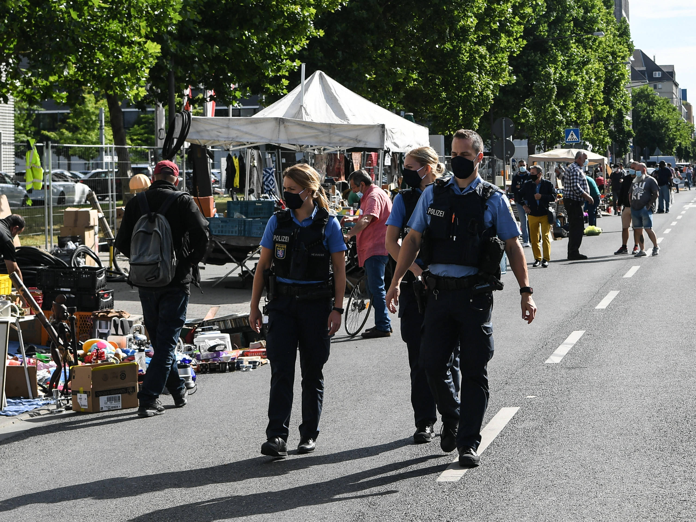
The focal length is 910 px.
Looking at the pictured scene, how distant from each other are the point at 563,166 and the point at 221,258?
29095mm

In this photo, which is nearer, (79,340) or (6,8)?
(79,340)

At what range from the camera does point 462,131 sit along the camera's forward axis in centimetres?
524

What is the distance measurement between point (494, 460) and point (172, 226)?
3.02 metres

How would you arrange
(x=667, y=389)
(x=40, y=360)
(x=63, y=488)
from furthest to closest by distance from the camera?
(x=40, y=360) → (x=667, y=389) → (x=63, y=488)

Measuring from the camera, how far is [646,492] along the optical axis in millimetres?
4666

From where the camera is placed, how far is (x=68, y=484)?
5.22 meters

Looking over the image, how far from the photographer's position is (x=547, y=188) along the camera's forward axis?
16577 mm

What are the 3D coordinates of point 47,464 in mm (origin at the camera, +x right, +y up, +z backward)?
(-1878, -1276, -5657)

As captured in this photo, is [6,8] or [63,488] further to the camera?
[6,8]

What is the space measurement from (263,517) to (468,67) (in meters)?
31.1

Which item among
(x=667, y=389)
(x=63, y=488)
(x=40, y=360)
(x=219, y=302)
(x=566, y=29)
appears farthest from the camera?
(x=566, y=29)

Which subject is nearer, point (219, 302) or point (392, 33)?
point (219, 302)

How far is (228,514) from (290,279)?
153 centimetres

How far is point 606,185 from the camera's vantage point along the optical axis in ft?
142

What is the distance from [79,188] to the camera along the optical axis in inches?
716

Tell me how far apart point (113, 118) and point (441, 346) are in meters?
19.8

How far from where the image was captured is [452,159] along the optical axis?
5.24 meters

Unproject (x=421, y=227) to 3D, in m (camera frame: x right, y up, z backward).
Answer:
(0.43, 0.19, -5.26)

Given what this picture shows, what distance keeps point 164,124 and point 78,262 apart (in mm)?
14394

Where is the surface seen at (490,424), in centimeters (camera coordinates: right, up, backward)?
(96, -111, -612)

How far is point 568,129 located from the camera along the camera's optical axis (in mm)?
35722

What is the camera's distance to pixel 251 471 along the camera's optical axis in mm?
5318
